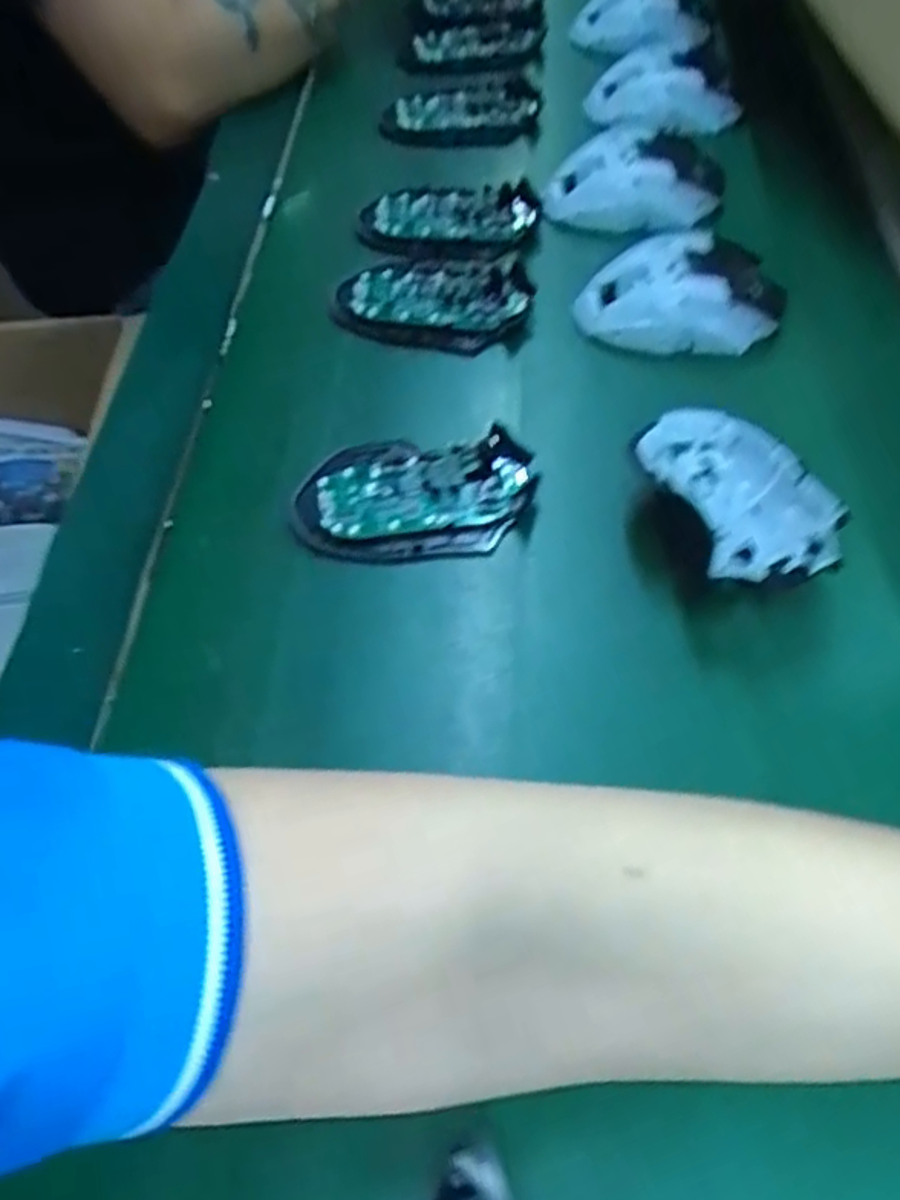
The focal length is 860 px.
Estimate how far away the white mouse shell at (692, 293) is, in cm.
48.7
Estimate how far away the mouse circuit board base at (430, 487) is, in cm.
41.7
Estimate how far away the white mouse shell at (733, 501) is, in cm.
39.5
